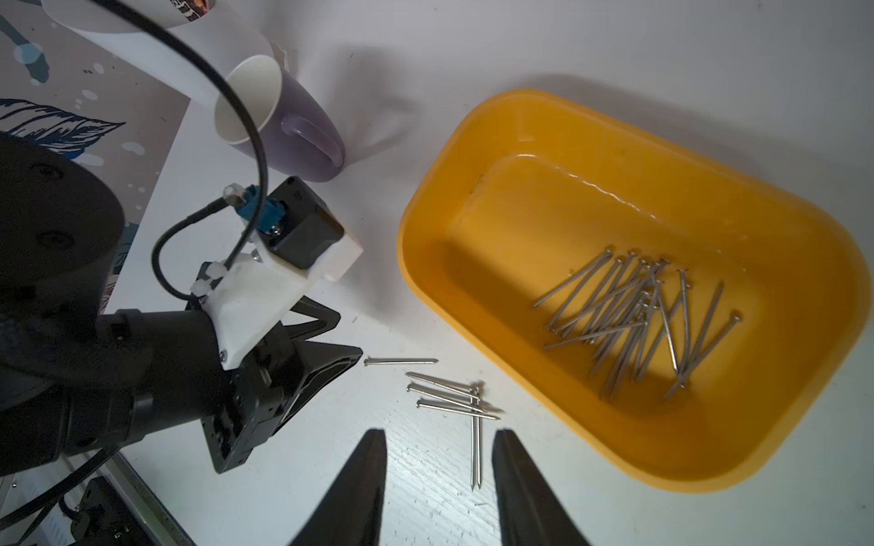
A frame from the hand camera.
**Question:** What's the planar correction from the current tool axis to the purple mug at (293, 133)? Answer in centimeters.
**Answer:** Shift 13cm to the left and 7cm up.

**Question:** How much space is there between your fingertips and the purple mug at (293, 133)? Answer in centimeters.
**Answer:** The gap is 27cm.

